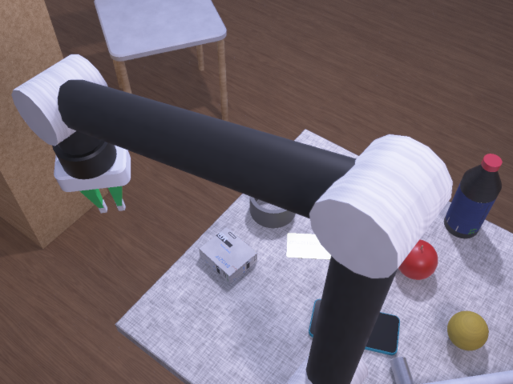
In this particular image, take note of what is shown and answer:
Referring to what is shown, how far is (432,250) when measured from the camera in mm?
966

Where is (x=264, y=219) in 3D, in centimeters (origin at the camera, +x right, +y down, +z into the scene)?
(1.4, 5.2, 105.5)

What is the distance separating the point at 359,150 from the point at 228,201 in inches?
23.64

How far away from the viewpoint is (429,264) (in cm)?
95.4

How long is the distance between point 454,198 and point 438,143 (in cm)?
140.4

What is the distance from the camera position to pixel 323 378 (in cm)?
66.1

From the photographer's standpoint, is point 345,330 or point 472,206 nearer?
point 345,330

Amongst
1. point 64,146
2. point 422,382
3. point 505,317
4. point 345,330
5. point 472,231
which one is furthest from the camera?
point 472,231

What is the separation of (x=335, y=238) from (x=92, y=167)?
1.340ft

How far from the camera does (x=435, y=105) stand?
98.16 inches

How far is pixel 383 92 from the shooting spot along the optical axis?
2.548 meters

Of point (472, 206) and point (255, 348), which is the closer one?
point (255, 348)

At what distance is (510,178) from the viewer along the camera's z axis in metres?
2.224

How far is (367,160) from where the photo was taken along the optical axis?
0.421 metres

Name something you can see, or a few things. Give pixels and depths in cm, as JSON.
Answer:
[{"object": "card", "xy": [305, 246], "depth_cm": 104.3}, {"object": "ball", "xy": [467, 330], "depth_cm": 87.5}]

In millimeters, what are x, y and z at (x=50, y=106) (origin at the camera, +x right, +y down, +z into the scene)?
(-230, -96, 621)

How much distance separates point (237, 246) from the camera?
1012 mm

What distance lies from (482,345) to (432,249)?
17.5 centimetres
